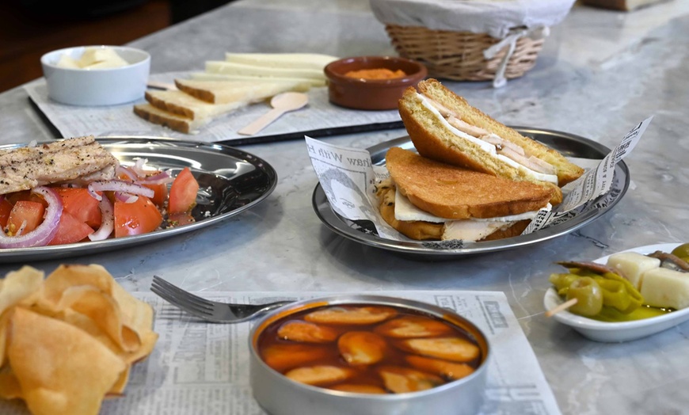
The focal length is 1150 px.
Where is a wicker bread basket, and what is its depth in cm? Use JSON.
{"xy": [462, 53], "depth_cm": 110.9}
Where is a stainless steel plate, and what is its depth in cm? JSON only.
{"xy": [490, 245], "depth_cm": 70.3}
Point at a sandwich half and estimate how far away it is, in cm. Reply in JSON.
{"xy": [478, 139], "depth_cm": 82.2}
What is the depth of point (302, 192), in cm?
86.1
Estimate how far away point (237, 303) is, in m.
0.677
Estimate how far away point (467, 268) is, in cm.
73.6
